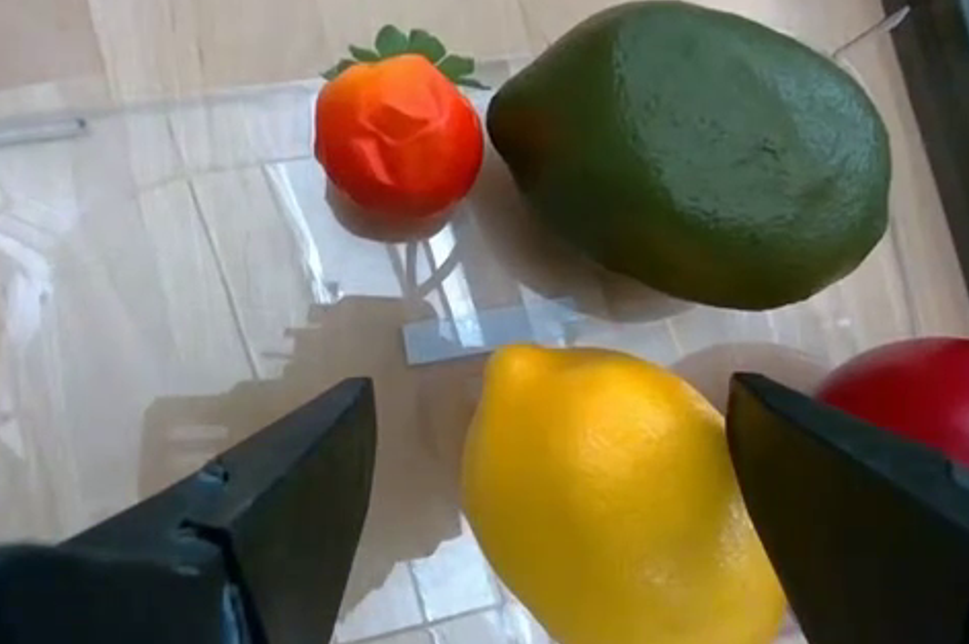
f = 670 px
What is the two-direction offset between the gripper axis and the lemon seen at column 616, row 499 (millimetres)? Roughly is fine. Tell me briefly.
10 mm right and 7 mm down.
